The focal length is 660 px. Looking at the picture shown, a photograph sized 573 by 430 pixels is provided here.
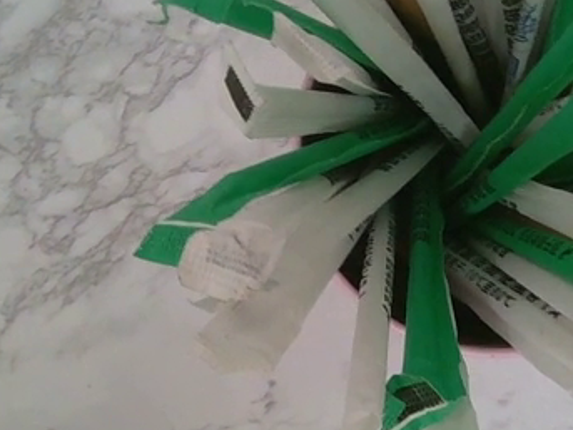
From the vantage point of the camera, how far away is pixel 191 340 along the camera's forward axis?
32.2 cm

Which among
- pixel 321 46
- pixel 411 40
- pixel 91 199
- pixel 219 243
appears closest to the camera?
pixel 219 243

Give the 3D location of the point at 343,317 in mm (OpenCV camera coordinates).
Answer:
(28, 49, 313)

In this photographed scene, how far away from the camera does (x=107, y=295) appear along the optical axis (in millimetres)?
329

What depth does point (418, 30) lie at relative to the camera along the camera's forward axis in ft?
0.539

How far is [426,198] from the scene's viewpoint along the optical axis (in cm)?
18.2

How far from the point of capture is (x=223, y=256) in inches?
3.91

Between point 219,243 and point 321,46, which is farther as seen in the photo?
point 321,46

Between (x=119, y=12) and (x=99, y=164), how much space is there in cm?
7.6

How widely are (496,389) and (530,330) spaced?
177 mm

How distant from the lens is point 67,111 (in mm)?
338

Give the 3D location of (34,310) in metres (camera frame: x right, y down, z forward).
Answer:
(-0.123, 0.047, 0.333)

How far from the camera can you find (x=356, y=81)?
0.151 m

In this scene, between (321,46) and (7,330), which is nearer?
(321,46)

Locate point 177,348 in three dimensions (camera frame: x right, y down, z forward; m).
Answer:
(-0.052, 0.065, 0.323)

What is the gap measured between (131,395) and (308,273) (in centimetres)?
23.4

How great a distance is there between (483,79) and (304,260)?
0.336 feet

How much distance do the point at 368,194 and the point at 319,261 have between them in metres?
0.032

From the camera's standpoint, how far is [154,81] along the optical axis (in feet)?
1.093

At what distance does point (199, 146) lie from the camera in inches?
12.91

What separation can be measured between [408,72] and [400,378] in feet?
0.243

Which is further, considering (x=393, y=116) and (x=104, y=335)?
(x=104, y=335)

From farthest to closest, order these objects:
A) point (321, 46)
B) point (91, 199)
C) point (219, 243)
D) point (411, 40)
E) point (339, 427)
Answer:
point (91, 199) > point (339, 427) > point (411, 40) > point (321, 46) > point (219, 243)
